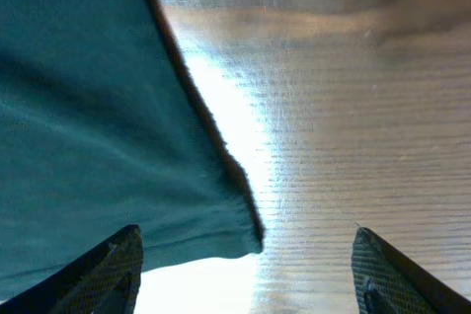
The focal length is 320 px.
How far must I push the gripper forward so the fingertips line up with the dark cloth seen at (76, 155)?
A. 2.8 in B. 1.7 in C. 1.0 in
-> A.
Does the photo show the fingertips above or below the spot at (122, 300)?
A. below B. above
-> B.
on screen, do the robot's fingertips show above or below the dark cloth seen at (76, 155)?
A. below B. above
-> A.
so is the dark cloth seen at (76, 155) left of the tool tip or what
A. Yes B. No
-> A.
